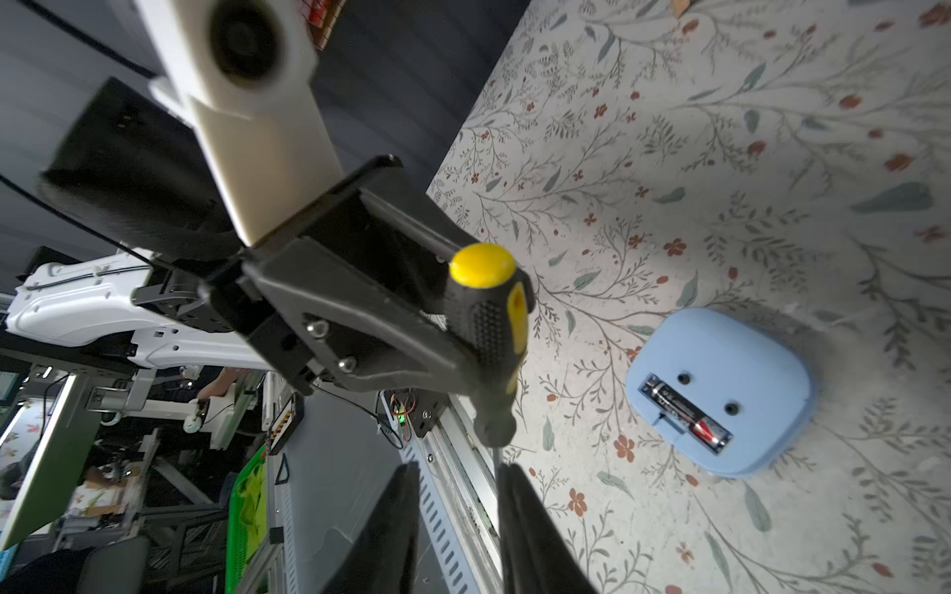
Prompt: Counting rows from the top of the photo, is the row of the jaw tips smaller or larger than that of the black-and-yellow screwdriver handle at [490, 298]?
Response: Larger

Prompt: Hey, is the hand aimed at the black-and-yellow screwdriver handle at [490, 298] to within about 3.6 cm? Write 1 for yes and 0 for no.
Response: 0

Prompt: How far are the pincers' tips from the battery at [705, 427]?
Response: Approximately 8.1 in

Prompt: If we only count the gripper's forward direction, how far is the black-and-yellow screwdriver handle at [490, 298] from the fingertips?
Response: Approximately 0.6 in

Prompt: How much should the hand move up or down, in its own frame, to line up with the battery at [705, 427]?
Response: 3.4 in down

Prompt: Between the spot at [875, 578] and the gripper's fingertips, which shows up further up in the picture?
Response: The gripper's fingertips

